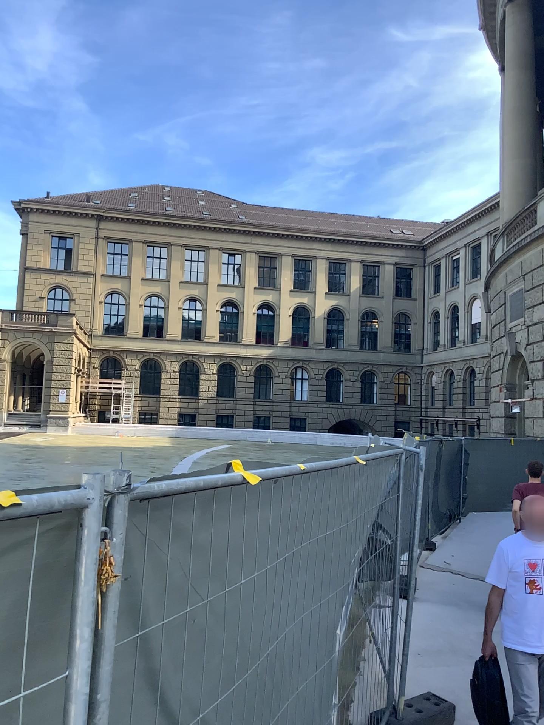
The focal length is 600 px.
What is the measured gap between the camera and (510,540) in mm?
3688

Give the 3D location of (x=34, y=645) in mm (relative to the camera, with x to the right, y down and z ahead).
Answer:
(-478, 588, 1217)

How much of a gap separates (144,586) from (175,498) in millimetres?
218

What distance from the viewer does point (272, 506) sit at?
2.21 metres

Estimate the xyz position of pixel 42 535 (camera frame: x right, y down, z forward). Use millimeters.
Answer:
(-419, 332, 1107)

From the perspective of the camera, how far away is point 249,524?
2086 mm

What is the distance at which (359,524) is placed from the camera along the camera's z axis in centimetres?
322

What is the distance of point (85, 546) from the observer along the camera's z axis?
1119 millimetres

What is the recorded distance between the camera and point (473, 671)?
12.4ft

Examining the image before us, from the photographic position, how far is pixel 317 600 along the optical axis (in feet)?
9.07

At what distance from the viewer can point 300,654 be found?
9.52 feet

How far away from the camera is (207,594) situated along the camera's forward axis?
74.4 inches

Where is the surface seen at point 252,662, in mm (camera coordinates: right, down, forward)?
(-71, 1163, 2275)

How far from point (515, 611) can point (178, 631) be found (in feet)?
8.56
